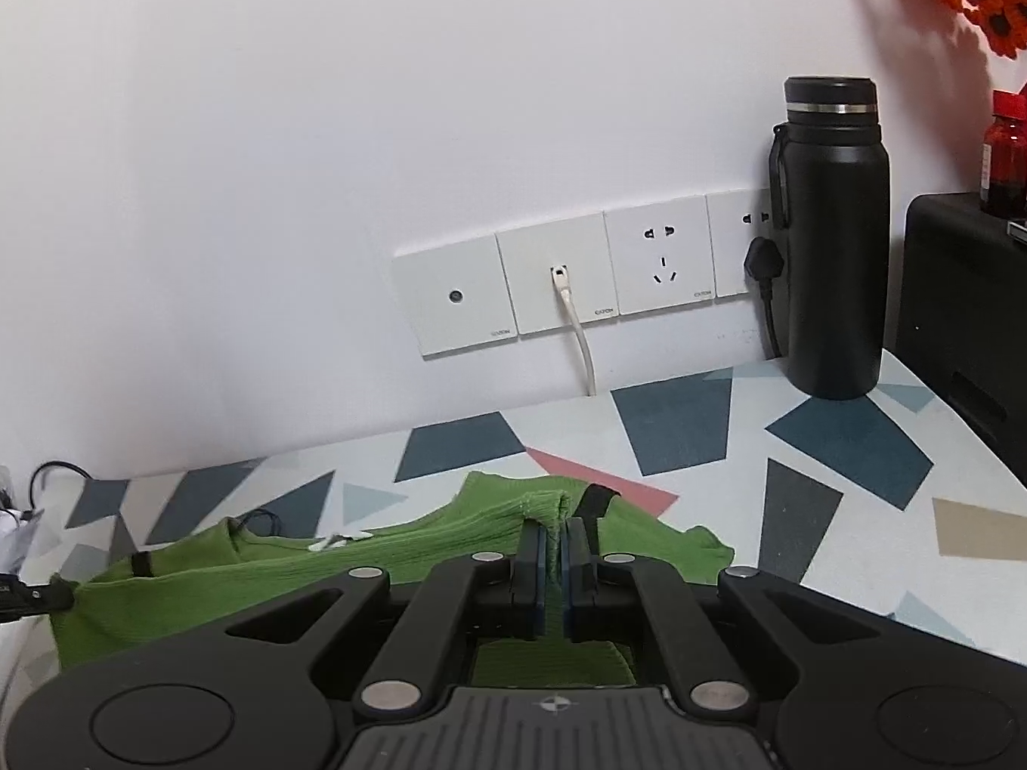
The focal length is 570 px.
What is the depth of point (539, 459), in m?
0.419
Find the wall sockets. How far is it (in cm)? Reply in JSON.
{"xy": [589, 284], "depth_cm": 44.0}
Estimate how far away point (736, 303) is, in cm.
46.1
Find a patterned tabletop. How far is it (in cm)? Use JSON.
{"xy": [815, 503], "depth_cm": 32.3}
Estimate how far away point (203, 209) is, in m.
0.386
